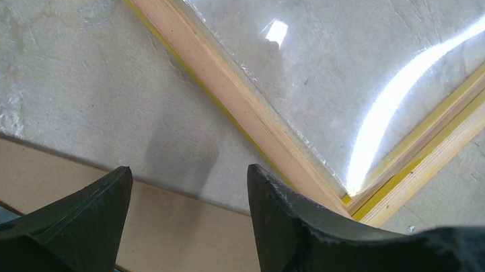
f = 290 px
Prompt: How far across, left or right, is the brown backing board seen at x=185, y=235 from the jaws in millimetres?
Response: Left: 4 millimeters.

